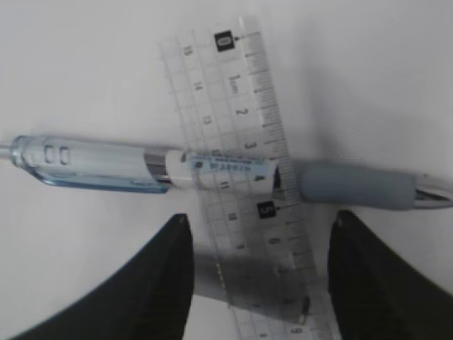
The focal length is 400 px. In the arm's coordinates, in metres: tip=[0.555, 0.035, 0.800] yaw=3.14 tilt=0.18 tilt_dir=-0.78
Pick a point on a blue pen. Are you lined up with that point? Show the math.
Blue pen: pixel (227, 175)
Going straight down, the gripper lands at: (260, 215)
Error right in the image ≈ -0.009 m
Error up in the image ≈ 0.014 m
Image right, in the arm's axes = (cos(yaw), sin(yaw)) = (cos(3.14), sin(3.14)) = (-1.000, 0.002)
Image up, in the arm's axes = (-sin(yaw), cos(yaw)) = (-0.002, -1.000)
Move = error right × image right + error up × image up = -0.009 × (-1.000, 0.002) + 0.014 × (-0.002, -1.000) = (0.009, -0.014) m
New position = tip + move = (0.555, 0.035) + (0.009, -0.014) = (0.564, 0.021) m
Distance to move = √(0.009² + (-0.014)²) = 0.017 m
Lined up (within 0.02 m)? 0.017 < 0.02, so yes
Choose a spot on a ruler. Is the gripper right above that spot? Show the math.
Ruler: pixel (243, 179)
Going straight down, the gripper lands at: (260, 215)
Error right in the image ≈ -0.004 m
Error up in the image ≈ 0.013 m
Image right, in the arm's axes = (cos(yaw), sin(yaw)) = (cos(3.14), sin(3.14)) = (-1.000, 0.002)
Image up, in the arm's axes = (-sin(yaw), cos(yaw)) = (-0.002, -1.000)
Move = error right × image right + error up × image up = -0.004 × (-1.000, 0.002) + 0.013 × (-0.002, -1.000) = (0.004, -0.013) m
New position = tip + move = (0.555, 0.035) + (0.004, -0.013) = (0.559, 0.022) m
Distance to move = √(0.004² + (-0.013)²) = 0.014 m
Lined up (within 0.02 m)? 0.014 < 0.02, so yes
